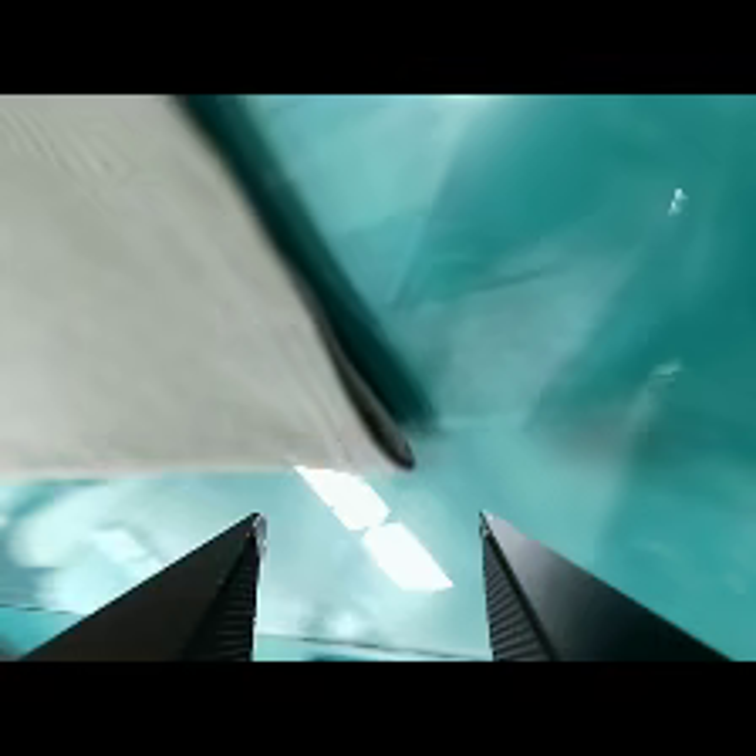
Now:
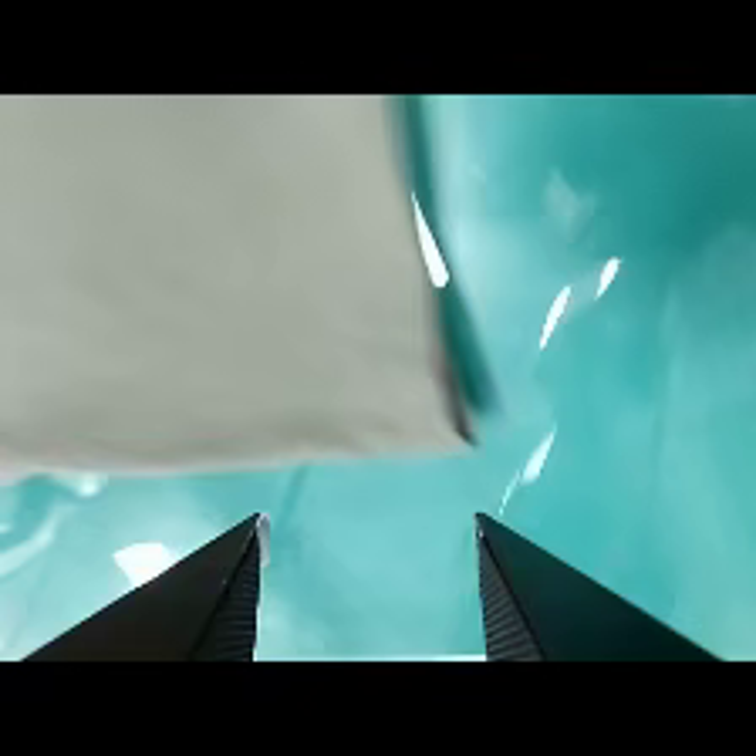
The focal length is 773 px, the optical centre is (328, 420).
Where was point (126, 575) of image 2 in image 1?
[166, 539]
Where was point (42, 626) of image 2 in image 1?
[107, 583]
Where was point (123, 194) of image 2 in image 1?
out of view
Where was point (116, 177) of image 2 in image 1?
out of view
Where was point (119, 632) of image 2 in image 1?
on the gripper
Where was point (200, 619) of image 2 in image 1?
on the gripper
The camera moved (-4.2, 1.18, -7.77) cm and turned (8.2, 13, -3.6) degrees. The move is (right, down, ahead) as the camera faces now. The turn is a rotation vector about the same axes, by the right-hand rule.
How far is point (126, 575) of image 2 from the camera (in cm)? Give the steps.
In image 1: (166, 539)
Lens distortion: small
Corrected for the turn = (166, 539) rotated by (-8.2, -13, 3.6) degrees = (-51, 653)
Shift in x = -51 - 126 = -177 px
Pixels from centre = -51 - 328 = -379 px
Depth = (focal length * move right - pixels from centre * move ahead) / shift = (773 * (-4.2) - (-379) * (-7.77)) / (-177) = (-3246.6 - 2944.83) / (-177) = -6191.43 / (-177) = 35.0 cm
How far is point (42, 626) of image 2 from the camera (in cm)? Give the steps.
In image 1: (107, 583)
Lens distortion: small
Corrected for the turn = (107, 583) rotated by (-8.2, -13, 3.6) degrees = (-131, 704)
Shift in x = -131 - 42 = -173 px
Pixels from centre = -131 - 328 = -459 px
Depth = (focal length * move right - pixels from centre * move ahead) / shift = (773 * (-4.2) - (-459) * (-7.77)) / (-173) = (-3246.6 - 3566.43) / (-173) = -6813.03 / (-173) = 39.4 cm
